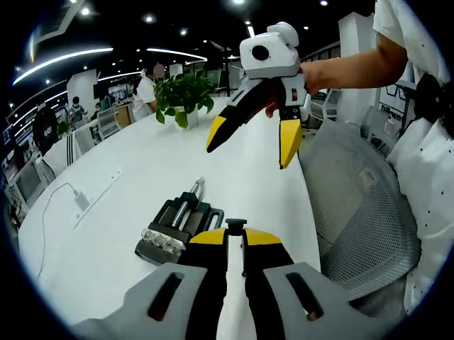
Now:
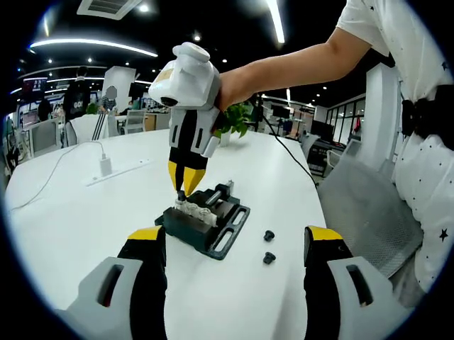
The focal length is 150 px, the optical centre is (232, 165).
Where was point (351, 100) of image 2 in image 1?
[325, 48]
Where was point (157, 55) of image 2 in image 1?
[112, 48]
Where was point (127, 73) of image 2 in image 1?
[88, 76]
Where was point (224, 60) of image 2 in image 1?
[183, 32]
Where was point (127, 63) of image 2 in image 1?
[85, 67]
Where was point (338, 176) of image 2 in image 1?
[322, 146]
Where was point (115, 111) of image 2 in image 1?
[86, 118]
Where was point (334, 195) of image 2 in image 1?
[319, 170]
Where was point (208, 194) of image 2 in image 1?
[176, 206]
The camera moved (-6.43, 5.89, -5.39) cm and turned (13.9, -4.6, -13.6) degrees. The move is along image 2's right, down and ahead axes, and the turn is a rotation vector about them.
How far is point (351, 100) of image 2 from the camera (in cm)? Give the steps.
In image 1: (325, 48)
Lens distortion: too large to triangulate
Depth ≈ 370.4 cm
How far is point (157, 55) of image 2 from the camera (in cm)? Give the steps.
In image 1: (112, 48)
Lens distortion: too large to triangulate
Depth ≈ 358.0 cm
